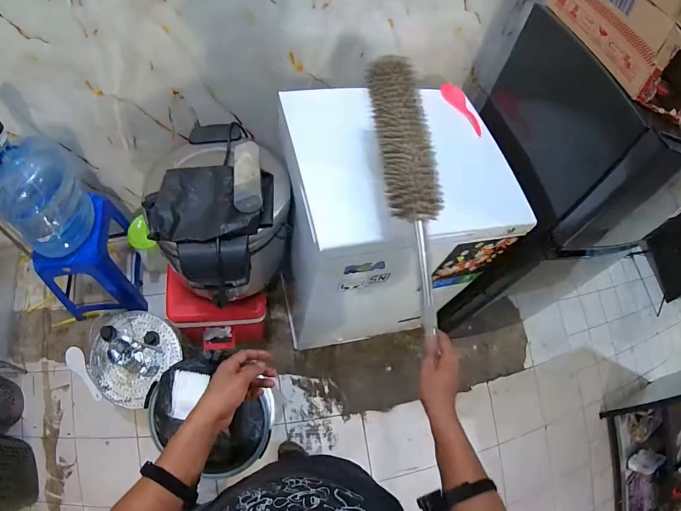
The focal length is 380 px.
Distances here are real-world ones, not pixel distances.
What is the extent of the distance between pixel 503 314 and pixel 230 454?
1.363m

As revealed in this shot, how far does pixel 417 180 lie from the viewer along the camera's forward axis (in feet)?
1.968

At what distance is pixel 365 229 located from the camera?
28.34 inches

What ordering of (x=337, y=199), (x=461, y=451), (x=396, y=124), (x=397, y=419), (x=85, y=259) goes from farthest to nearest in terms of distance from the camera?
(x=397, y=419) → (x=85, y=259) → (x=337, y=199) → (x=396, y=124) → (x=461, y=451)

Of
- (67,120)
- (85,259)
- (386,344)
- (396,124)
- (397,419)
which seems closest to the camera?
(396,124)

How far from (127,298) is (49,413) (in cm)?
62.1

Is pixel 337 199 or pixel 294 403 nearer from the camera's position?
pixel 337 199

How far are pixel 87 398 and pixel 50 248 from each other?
65.8 centimetres

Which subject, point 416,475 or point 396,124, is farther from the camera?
point 416,475

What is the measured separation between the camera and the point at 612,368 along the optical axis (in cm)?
168.6

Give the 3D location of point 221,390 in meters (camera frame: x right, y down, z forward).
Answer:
(-0.153, 0.176, 0.450)

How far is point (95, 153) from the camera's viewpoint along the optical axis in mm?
1025

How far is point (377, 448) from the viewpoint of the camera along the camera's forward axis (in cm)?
124.5

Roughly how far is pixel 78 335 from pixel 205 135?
3.429 feet

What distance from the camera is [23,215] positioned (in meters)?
0.793

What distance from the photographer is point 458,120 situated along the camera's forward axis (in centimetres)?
93.2

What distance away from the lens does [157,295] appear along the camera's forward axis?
1.540 m

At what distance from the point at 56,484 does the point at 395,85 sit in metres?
1.803

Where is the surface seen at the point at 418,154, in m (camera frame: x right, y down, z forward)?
(0.133, -0.169, 0.607)

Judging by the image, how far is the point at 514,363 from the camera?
1.578m

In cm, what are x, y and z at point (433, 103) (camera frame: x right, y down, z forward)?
(26.4, -41.7, 95.5)

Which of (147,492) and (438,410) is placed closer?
(147,492)

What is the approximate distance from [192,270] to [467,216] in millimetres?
632
